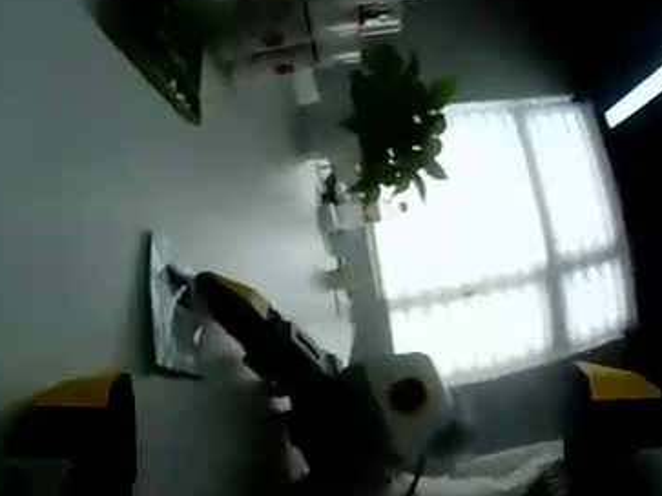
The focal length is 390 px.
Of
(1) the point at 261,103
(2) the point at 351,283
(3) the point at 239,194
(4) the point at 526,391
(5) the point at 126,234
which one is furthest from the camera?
(4) the point at 526,391

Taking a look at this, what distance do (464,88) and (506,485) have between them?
2.344m

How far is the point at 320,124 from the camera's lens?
2.735ft

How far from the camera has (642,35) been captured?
1.618 metres

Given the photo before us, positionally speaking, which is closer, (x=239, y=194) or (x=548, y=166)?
(x=239, y=194)

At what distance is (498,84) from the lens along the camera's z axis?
224.1cm

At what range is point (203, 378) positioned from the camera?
20.2 cm

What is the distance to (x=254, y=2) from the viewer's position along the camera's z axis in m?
0.258

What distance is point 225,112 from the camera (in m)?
0.307

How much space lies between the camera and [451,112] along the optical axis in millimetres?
2335

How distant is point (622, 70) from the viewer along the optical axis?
191.3cm

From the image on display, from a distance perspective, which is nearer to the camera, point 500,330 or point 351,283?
point 351,283

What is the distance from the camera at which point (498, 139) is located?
231.5 cm

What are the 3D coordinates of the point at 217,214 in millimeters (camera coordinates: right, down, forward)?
(-81, -23, 269)

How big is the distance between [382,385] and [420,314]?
7.113 feet

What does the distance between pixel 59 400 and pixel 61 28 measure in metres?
0.126

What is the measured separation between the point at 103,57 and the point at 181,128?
0.085 metres

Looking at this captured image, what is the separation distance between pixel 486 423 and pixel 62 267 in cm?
259.3

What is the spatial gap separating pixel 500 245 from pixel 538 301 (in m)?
0.464

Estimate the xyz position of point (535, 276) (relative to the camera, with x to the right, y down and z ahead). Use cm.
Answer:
(130.5, 21.3, 225.0)

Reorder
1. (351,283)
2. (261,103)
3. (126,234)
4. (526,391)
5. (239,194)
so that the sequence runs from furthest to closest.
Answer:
1. (526,391)
2. (351,283)
3. (261,103)
4. (239,194)
5. (126,234)

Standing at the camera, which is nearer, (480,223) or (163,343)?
(163,343)

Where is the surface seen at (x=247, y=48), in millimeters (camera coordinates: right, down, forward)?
(-69, -158, 276)
